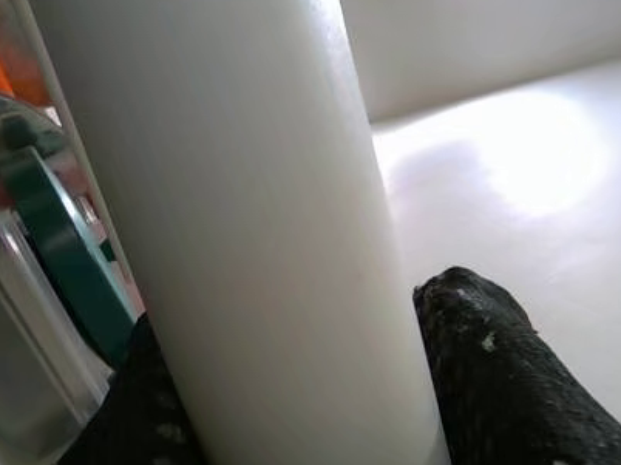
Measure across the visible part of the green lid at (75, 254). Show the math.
Actual span ≈ 6.2 cm
Edges: (45, 271), (95, 244)
Span in pixels = √((95 - 45)² + (271 - 244)²) = 57 px
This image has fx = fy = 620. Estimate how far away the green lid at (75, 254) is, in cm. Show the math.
Depth = focal length × actual span / span in pixels = 620 × 6.2 / 57 = 67.4 cm
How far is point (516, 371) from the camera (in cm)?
6.2
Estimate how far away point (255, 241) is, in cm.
5.9
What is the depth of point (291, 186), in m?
0.058
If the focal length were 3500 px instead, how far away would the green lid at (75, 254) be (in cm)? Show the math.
Depth = focal length × actual span / span in pixels = 3500 × 6.2 / 57 = 380.7 cm
